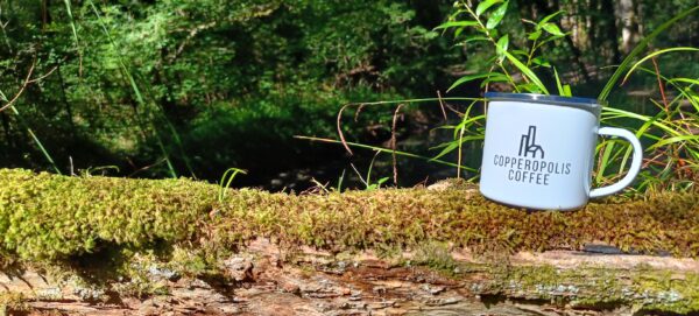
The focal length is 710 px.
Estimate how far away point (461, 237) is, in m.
0.499
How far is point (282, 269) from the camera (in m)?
0.510
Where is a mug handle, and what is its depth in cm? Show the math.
Pixel: (632, 168)
Endpoints: (612, 194), (628, 131)
Apparent size = √((628 − 612)² + (194 − 131)²) = 65 px
Physical size ≈ 4.7 cm
Depth = focal length × physical size ÷ apparent size = 710 × 4.7 ÷ 65 = 51.3 cm
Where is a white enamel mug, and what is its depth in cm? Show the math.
Pixel: (545, 151)
Endpoints: (485, 146), (641, 160)
Apparent size = √((641 − 485)² + (160 − 146)²) = 157 px
Physical size ≈ 11.1 cm
Depth = focal length × physical size ÷ apparent size = 710 × 11.1 ÷ 157 = 50.2 cm
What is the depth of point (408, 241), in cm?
49.8
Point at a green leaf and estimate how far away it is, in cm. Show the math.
Pixel: (527, 72)
Endpoints: (505, 51), (548, 92)
Apparent size = √((548 − 505)² + (92 − 51)²) = 59 px
Physical size ≈ 5.4 cm
Depth = focal length × physical size ÷ apparent size = 710 × 5.4 ÷ 59 = 65.0 cm
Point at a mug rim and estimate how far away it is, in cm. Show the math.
Pixel: (546, 99)
Endpoints: (485, 95), (605, 103)
Apparent size = √((605 − 485)² + (103 − 95)²) = 120 px
Physical size ≈ 8.4 cm
Depth = focal length × physical size ÷ apparent size = 710 × 8.4 ÷ 120 = 49.7 cm
